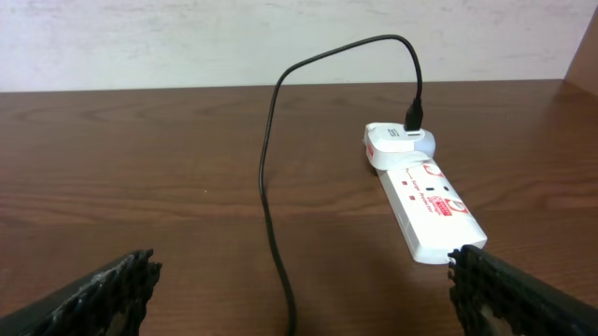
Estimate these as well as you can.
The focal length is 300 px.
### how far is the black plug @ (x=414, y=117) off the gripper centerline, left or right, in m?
Right 0.123 m.

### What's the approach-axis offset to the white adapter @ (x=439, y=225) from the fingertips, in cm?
Around 14.4 cm.

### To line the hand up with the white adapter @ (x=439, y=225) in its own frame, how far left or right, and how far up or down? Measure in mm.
Right 122 mm / down 82 mm.

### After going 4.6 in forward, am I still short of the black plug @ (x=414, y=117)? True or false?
True.

